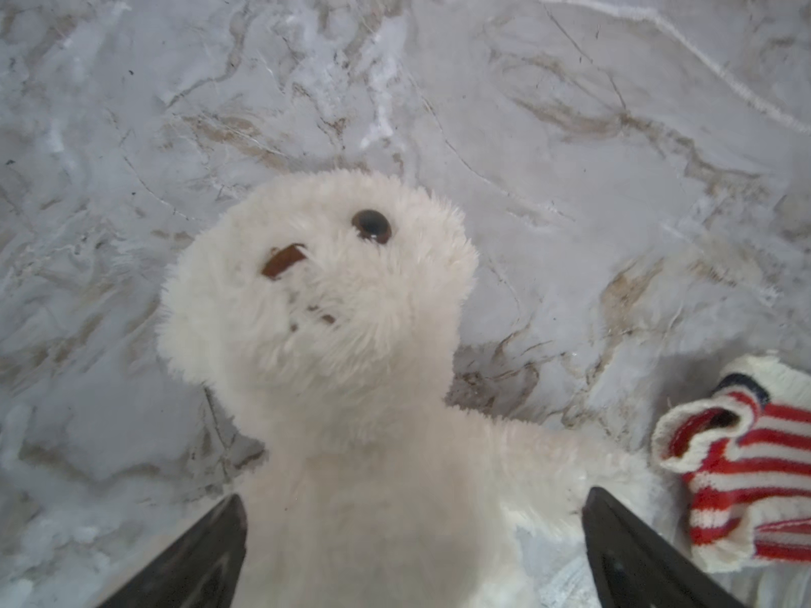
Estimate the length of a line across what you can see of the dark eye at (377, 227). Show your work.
Actual size ≈ 1.6 cm
Edges: (352, 218), (391, 232)
Apparent size = √((391 - 352)² + (232 - 218)²) = 41 px
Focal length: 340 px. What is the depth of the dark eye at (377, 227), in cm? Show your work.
Depth = focal length × actual size / apparent size = 340 × 1.6 / 41 = 13.3 cm
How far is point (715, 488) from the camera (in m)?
0.186
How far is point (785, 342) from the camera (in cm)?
22.4
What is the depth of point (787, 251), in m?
0.238
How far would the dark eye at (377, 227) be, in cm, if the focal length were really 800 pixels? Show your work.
Depth = focal length × actual size / apparent size = 800 × 1.6 / 41 = 31.2 cm
